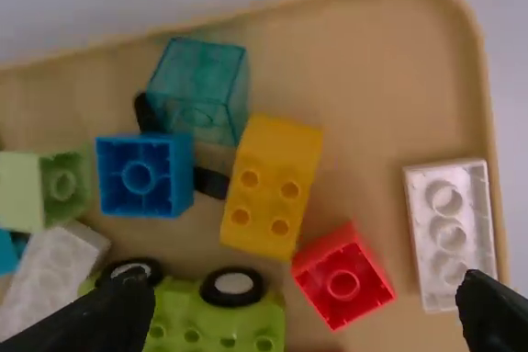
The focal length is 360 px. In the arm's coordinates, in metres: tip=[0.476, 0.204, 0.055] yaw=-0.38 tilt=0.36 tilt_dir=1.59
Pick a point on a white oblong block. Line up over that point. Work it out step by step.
White oblong block: pixel (449, 233)
Spot straight below the gripper: (325, 215)
Offset right in the picture ~ 0.053 m
Offset up in the picture ~ -0.005 m
Picture right, in the arm's axes = (cos(yaw), sin(yaw)) = (cos(-0.38), sin(-0.38)) = (0.929, -0.371)
Picture up, in the arm's axes = (-sin(yaw), cos(yaw)) = (0.371, 0.929)
Move = offset right * picture right + offset up * picture up = 0.053 * (0.929, -0.371) + (-0.005) * (0.371, 0.929) = (0.047, -0.024) m
Target = tip + move = (0.476, 0.204) + (0.047, -0.024) = (0.523, 0.180) m
Length of the move = sqrt(0.047**2 + (-0.024)**2) = 0.053 m
Lined up before the move (within 0.02 m)? 0.053 >= 0.02, so no
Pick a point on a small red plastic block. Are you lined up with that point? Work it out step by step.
Small red plastic block: pixel (343, 275)
Spot straight below the gripper: (325, 215)
Offset right in the picture ~ 0.009 m
Offset up in the picture ~ -0.020 m
Picture right, in the arm's axes = (cos(yaw), sin(yaw)) = (cos(-0.38), sin(-0.38)) = (0.929, -0.371)
Picture up, in the arm's axes = (-sin(yaw), cos(yaw)) = (0.371, 0.929)
Move = offset right * picture right + offset up * picture up = 0.009 * (0.929, -0.371) + (-0.020) * (0.371, 0.929) = (0.001, -0.022) m
Target = tip + move = (0.476, 0.204) + (0.001, -0.022) = (0.477, 0.182) m
Length of the move = sqrt(0.001**2 + (-0.022)**2) = 0.022 m
Lined up (within 0.02 m)? 0.022 >= 0.02, so no
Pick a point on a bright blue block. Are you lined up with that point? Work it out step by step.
Bright blue block: pixel (146, 176)
Spot straight below the gripper: (325, 215)
Offset right in the picture ~ -0.071 m
Offset up in the picture ~ 0.021 m
Picture right, in the arm's axes = (cos(yaw), sin(yaw)) = (cos(-0.38), sin(-0.38)) = (0.929, -0.371)
Picture up, in the arm's axes = (-sin(yaw), cos(yaw)) = (0.371, 0.929)
Move = offset right * picture right + offset up * picture up = -0.071 * (0.929, -0.371) + 0.021 * (0.371, 0.929) = (-0.058, 0.046) m
Target = tip + move = (0.476, 0.204) + (-0.058, 0.046) = (0.418, 0.250) m
Length of the move = sqrt((-0.058)**2 + 0.046**2) = 0.074 m
Lined up (within 0.02 m)? 0.074 >= 0.02, so no
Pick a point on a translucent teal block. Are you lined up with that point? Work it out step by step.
Translucent teal block: pixel (197, 87)
Spot straight below the gripper: (325, 215)
Offset right in the picture ~ -0.047 m
Offset up in the picture ~ 0.056 m
Picture right, in the arm's axes = (cos(yaw), sin(yaw)) = (cos(-0.38), sin(-0.38)) = (0.929, -0.371)
Picture up, in the arm's axes = (-sin(yaw), cos(yaw)) = (0.371, 0.929)
Move = offset right * picture right + offset up * picture up = -0.047 * (0.929, -0.371) + 0.056 * (0.371, 0.929) = (-0.023, 0.069) m
Target = tip + move = (0.476, 0.204) + (-0.023, 0.069) = (0.453, 0.273) m
Length of the move = sqrt((-0.023)**2 + 0.069**2) = 0.073 m
Lined up (within 0.02 m)? 0.073 >= 0.02, so no
